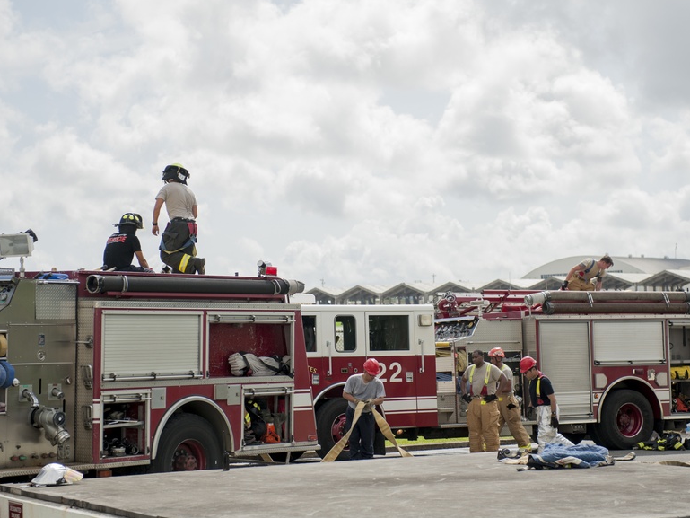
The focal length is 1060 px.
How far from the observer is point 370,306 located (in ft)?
55.0

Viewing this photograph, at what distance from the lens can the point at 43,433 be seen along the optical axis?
11281 millimetres

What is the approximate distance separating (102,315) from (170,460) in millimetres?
1840

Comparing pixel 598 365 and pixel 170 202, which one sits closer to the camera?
pixel 170 202

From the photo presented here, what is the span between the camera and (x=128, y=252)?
1302 centimetres

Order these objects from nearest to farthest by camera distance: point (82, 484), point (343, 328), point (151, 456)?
1. point (82, 484)
2. point (151, 456)
3. point (343, 328)

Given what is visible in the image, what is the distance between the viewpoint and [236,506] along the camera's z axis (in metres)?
8.03

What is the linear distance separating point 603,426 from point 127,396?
952cm

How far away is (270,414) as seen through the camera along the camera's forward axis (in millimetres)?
13422

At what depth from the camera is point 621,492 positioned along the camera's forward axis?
333 inches

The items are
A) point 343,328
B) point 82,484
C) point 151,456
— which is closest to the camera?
point 82,484

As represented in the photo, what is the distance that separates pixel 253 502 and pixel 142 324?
13.9ft

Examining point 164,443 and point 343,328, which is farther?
point 343,328

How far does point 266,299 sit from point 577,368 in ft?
22.7

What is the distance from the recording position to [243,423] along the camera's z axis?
12.9 metres

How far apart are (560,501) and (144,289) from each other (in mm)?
5979

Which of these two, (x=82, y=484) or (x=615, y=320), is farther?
(x=615, y=320)

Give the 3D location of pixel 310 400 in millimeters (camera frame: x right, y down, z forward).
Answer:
(-449, 1824, 13648)

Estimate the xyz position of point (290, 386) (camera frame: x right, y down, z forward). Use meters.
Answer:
(-0.69, 1.61, 13.45)

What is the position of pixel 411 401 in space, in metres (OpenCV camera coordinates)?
(1.05, 2.25, 16.69)

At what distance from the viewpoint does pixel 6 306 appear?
11.2 metres

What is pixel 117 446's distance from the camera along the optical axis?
468 inches

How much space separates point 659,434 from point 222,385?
977 cm
